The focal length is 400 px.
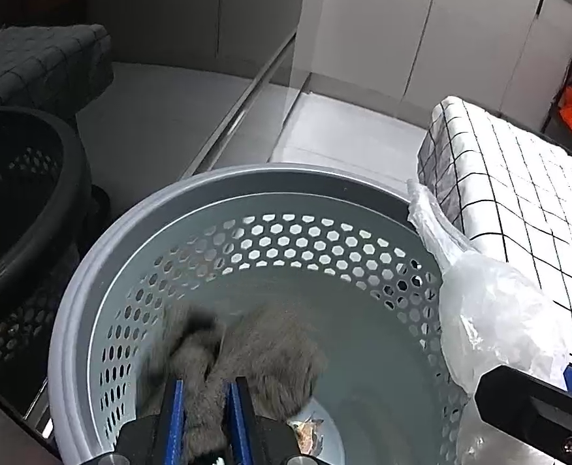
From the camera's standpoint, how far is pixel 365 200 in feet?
0.912

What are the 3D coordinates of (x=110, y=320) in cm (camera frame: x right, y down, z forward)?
(-9.5, 4.8, 19.9)

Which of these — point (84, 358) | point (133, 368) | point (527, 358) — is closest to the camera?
point (527, 358)

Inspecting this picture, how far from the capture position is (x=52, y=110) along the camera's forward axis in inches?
6.14

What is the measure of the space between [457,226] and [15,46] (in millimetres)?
362

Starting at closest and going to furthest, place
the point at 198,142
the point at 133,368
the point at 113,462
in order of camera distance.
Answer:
the point at 113,462 → the point at 133,368 → the point at 198,142

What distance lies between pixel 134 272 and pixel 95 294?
0.039 metres

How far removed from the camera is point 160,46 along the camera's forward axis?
0.801 feet

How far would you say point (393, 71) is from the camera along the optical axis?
132.0cm

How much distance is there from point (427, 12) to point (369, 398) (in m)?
1.272

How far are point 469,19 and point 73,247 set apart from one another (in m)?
1.392

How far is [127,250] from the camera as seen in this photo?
206mm

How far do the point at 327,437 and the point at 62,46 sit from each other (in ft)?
1.190

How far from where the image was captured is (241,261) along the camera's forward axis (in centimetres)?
30.3

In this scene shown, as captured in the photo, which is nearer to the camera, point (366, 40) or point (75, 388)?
point (75, 388)

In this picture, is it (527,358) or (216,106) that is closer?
(527,358)

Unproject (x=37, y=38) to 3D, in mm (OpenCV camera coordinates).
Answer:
(-96, -86, 128)

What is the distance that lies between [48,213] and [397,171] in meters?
1.120

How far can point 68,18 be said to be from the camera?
0.468 feet

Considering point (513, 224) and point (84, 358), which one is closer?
point (84, 358)

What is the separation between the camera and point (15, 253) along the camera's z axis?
6.16 inches

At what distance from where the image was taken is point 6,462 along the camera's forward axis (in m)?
0.163

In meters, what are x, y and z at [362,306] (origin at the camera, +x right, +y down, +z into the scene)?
(0.064, 0.059, 0.323)
